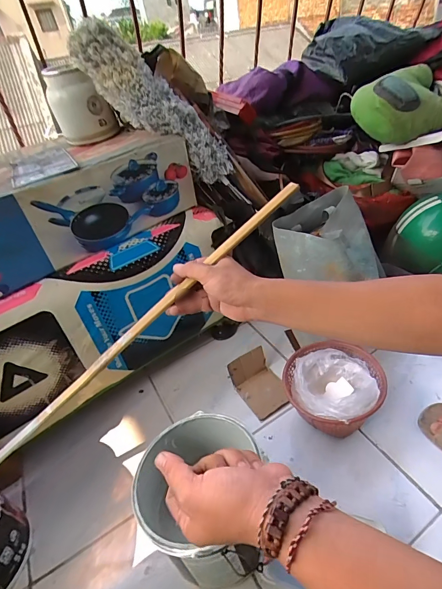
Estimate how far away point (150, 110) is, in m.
0.697
